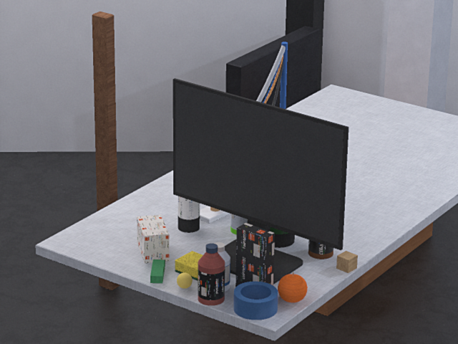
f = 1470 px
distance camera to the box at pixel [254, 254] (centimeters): 364
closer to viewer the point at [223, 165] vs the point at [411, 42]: point at [223, 165]
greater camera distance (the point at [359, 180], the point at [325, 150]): point at [359, 180]
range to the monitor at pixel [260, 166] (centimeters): 371
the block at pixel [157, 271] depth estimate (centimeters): 375
